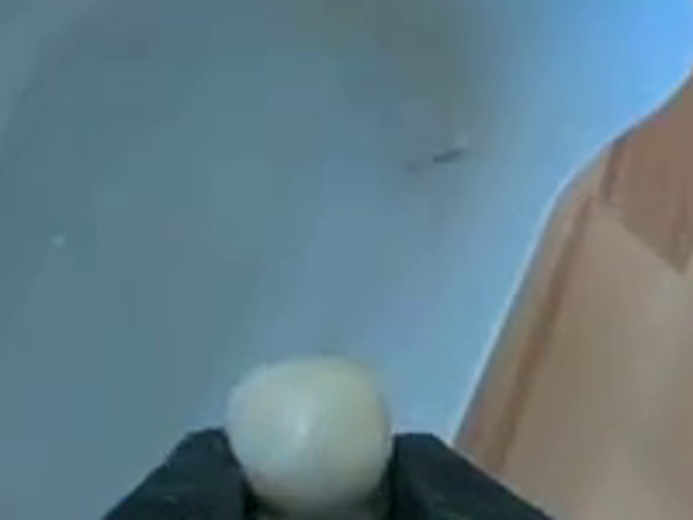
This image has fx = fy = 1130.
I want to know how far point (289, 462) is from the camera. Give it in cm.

9.8

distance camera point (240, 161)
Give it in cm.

25.8

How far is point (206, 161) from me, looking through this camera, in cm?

25.3

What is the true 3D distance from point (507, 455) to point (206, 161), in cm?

10.9

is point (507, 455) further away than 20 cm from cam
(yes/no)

Yes

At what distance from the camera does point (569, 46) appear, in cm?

24.5

